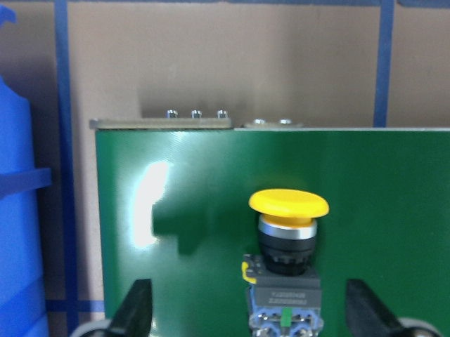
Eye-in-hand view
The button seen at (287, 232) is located 3.4 centimeters from the end effector's fingertips.
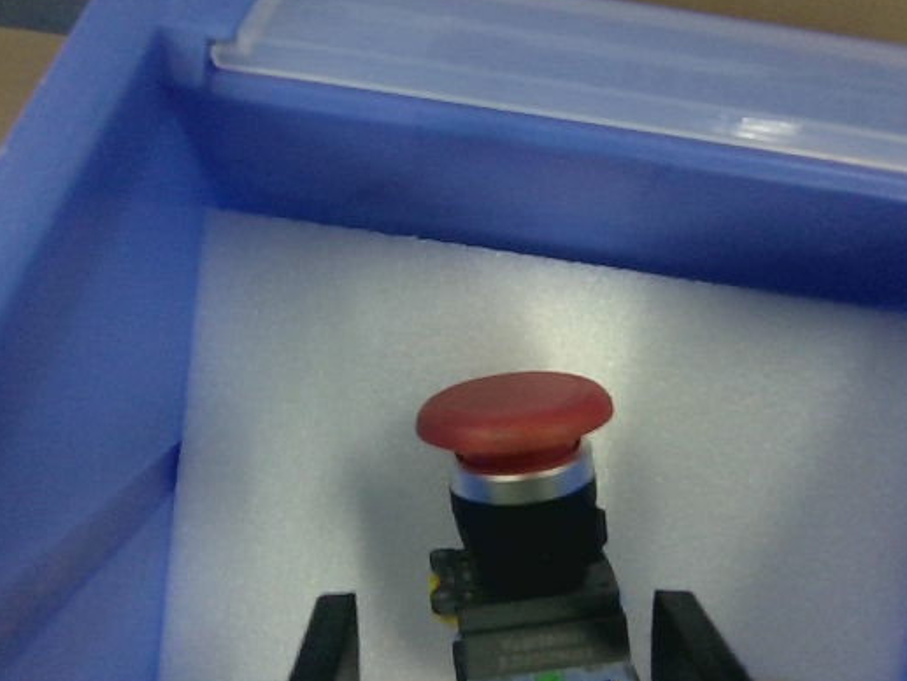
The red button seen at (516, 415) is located 4.4 centimeters from the end effector's fingertips.
